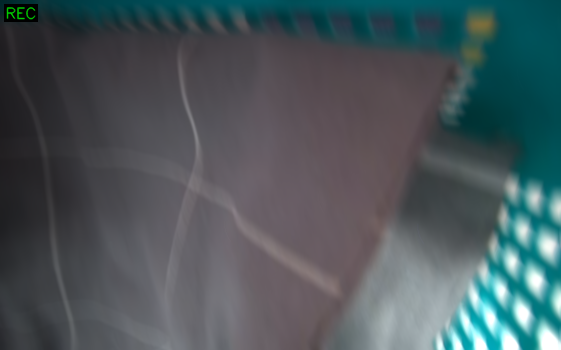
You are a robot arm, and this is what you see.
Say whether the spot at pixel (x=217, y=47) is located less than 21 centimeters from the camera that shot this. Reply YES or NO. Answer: YES
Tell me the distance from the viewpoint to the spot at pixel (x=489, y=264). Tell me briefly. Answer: Around 13.7 centimeters.
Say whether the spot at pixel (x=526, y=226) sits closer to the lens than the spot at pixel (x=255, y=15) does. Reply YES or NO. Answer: NO
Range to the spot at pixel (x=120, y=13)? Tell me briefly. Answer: 10.7 centimeters.
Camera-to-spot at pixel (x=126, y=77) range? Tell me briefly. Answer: Around 10.1 centimeters.
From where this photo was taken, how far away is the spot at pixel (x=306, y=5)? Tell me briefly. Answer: Roughly 9.1 centimeters.
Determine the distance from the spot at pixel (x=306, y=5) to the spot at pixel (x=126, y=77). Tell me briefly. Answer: About 5.9 centimeters apart.
